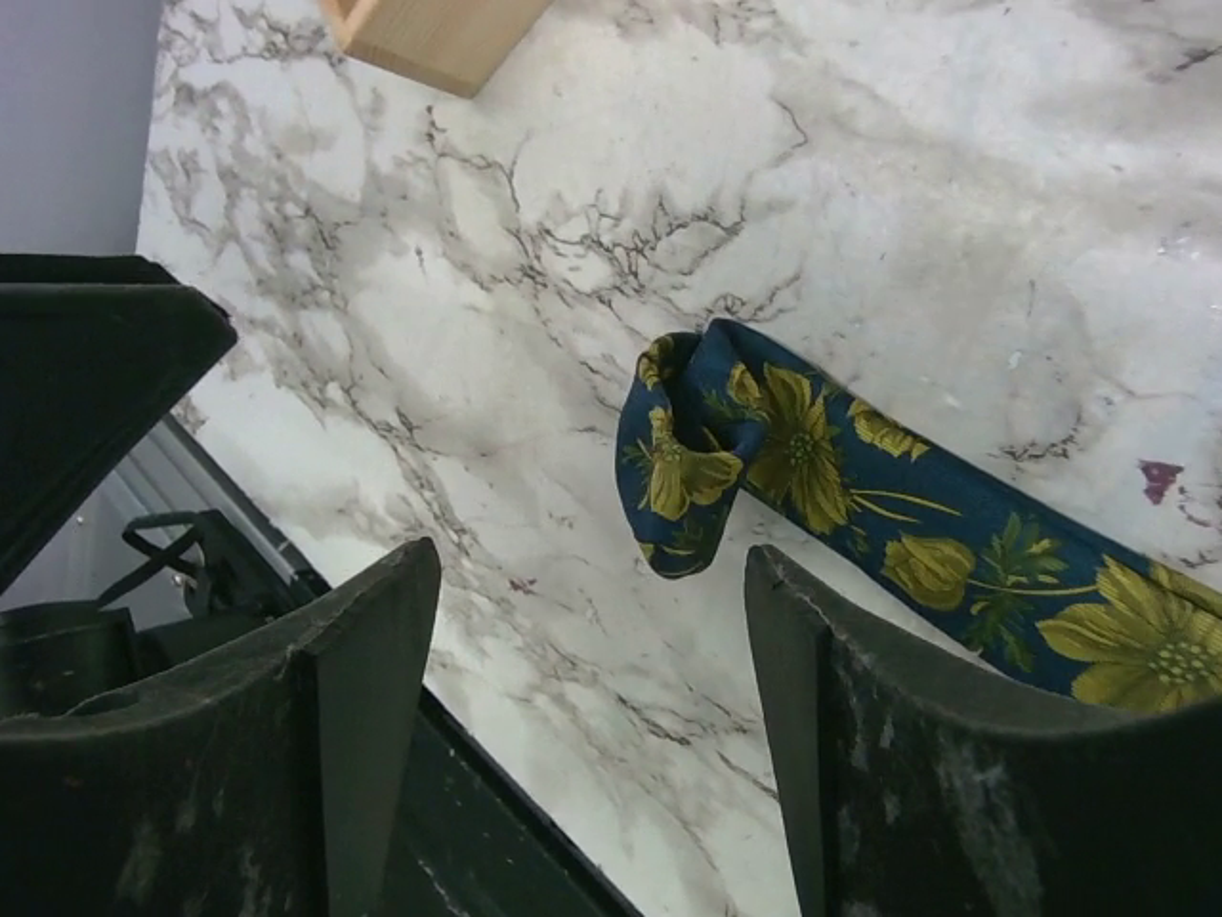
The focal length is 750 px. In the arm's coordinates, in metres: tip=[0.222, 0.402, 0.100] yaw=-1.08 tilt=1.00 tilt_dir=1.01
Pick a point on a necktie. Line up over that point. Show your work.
Necktie: pixel (1058, 606)
Where the gripper would land: (693, 537)
Offset right in the image ≈ 0.072 m
Offset up in the image ≈ -0.014 m
Image right, in the arm's axes = (cos(yaw), sin(yaw)) = (cos(-1.08), sin(-1.08)) = (0.471, -0.882)
Image up, in the arm's axes = (-sin(yaw), cos(yaw)) = (0.882, 0.471)
Move = offset right × image right + offset up × image up = 0.072 × (0.471, -0.882) + (-0.014) × (0.882, 0.471) = (0.022, -0.070) m
New position = tip + move = (0.222, 0.402) + (0.022, -0.070) = (0.244, 0.332) m
Distance to move = √(0.022² + (-0.070)²) = 0.073 m
Lined up before the move (within 0.02 m)? 0.073 ≥ 0.02, so no
